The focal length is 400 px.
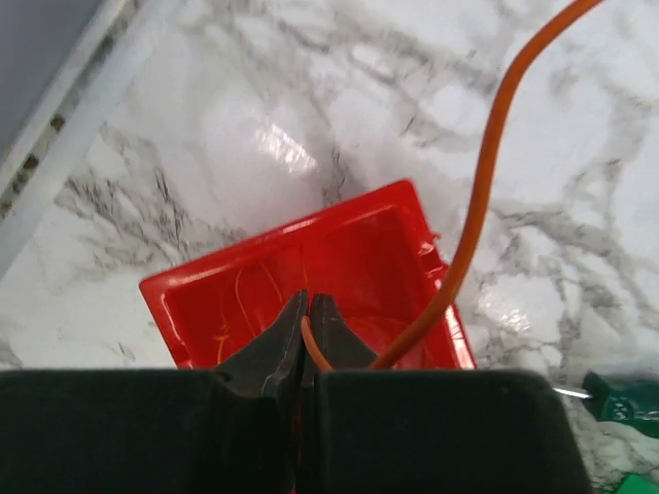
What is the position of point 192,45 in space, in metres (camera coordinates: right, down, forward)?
(-0.078, -0.114, 0.222)

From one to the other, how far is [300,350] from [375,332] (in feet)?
0.529

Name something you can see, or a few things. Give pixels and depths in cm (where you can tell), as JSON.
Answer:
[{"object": "red bin", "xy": [278, 235], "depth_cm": 16.3}, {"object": "thin orange wire", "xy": [483, 196]}]

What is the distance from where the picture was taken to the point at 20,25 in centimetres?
21.5

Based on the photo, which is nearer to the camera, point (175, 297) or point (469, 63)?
point (175, 297)

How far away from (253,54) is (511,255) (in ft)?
0.624

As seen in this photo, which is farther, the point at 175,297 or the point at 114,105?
the point at 114,105

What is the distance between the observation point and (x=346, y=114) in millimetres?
229

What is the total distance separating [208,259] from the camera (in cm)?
16.7

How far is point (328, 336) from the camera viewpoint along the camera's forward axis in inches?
3.87

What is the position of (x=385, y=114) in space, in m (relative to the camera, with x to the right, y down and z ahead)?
(0.030, -0.078, 0.229)

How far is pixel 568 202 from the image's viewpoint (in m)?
0.238

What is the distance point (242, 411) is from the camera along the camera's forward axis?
0.144 ft

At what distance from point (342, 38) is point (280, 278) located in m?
0.140

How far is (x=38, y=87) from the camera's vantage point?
0.797 ft

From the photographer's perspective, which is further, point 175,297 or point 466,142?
point 466,142

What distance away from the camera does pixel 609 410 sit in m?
0.235

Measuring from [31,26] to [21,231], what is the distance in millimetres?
118
